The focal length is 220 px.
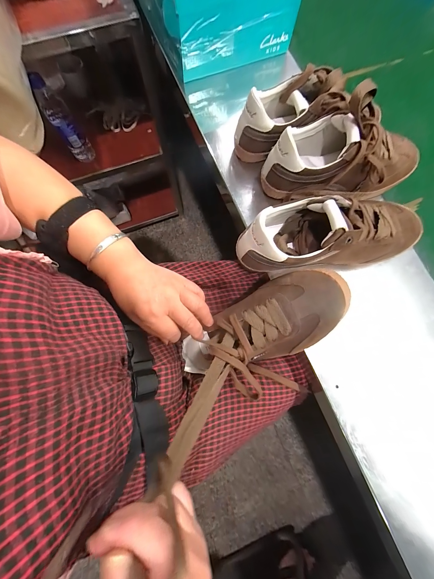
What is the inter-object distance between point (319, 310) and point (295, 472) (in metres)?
0.98

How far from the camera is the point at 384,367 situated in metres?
0.37

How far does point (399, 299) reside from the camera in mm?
353

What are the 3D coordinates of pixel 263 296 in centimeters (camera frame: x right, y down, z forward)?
(5.9, 0.8, 27.7)

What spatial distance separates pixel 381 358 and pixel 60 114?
38.05 inches

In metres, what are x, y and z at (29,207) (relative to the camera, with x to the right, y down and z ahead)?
(-0.203, -0.089, 0.233)

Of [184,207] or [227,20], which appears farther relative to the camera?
[184,207]

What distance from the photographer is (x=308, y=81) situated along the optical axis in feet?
1.01

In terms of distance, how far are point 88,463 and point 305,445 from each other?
1.03 meters

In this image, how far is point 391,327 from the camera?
36.2 centimetres

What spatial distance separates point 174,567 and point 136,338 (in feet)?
0.62

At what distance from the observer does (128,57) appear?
2.366 feet

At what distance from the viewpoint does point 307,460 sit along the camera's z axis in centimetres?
91.0

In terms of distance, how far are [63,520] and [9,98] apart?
1.760 ft

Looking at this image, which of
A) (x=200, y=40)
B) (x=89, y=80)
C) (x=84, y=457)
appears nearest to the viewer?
(x=84, y=457)

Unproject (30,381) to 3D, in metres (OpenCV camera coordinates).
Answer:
(-0.127, 0.063, 0.148)

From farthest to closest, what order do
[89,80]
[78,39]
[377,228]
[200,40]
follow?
[89,80], [78,39], [200,40], [377,228]

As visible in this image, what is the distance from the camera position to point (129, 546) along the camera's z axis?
12.1 centimetres

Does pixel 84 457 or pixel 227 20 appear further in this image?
pixel 227 20

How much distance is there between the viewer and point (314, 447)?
89.9cm

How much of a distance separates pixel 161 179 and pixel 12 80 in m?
0.75

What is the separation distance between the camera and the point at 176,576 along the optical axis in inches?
4.52

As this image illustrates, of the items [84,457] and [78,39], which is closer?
[84,457]
